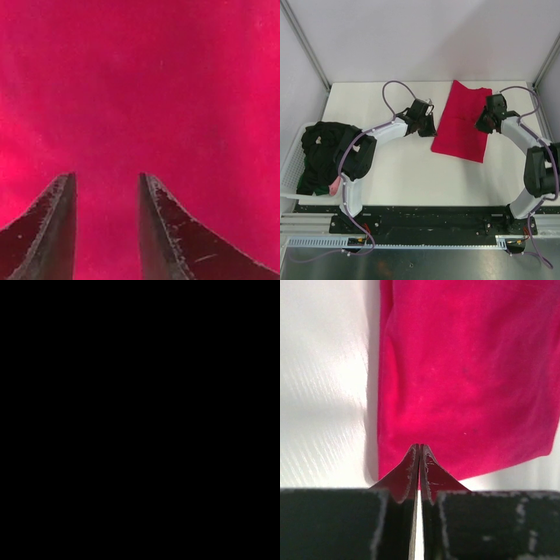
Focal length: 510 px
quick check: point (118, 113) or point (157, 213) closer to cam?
Point (157, 213).
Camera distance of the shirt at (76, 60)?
Approximately 9.5 in.
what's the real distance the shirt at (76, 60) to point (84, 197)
Approximately 2.8 in.
